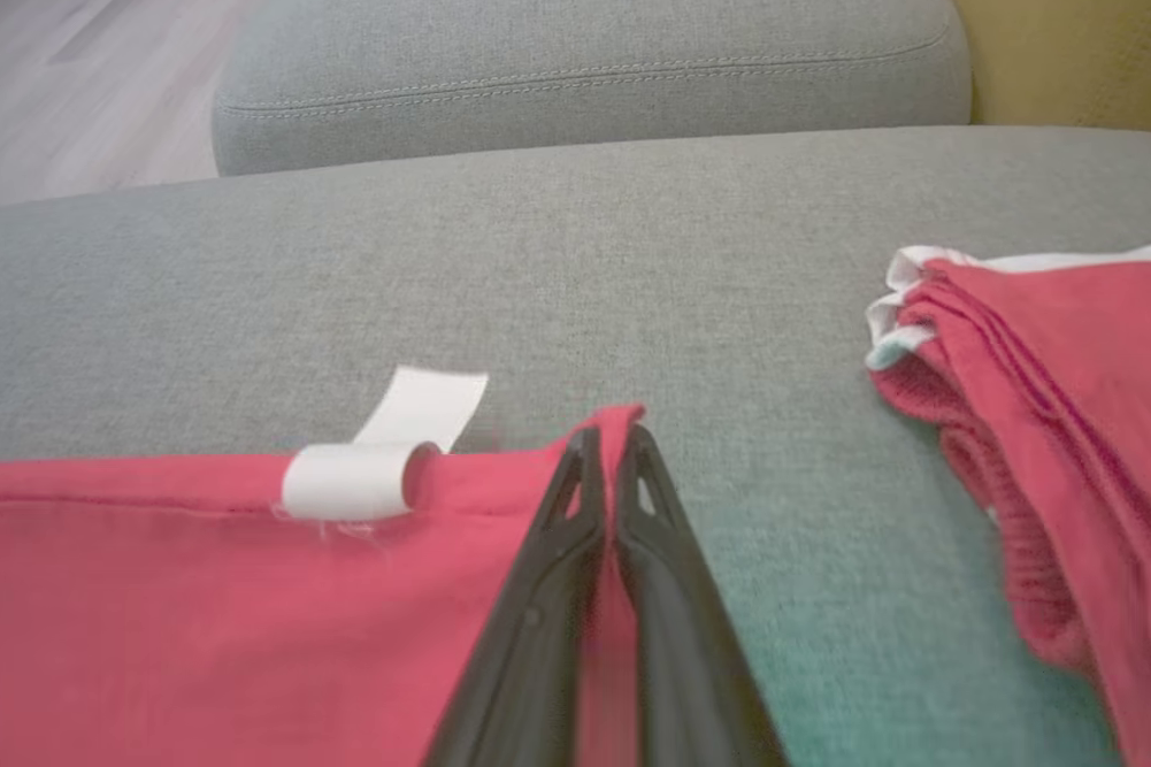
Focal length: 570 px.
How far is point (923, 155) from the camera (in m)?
0.24
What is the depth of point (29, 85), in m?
1.17
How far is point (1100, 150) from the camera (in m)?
0.24
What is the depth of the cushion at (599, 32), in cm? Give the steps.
Actual size: about 49.7 cm
Opposite edges: (229, 59), (952, 8)
Size in pixels = sqrt((952 - 229)^2 + (59 - 8)^2) = 725 px
Depth = focal length * actual size / size in pixels = 570 * 49.7 / 725 = 39.1 cm
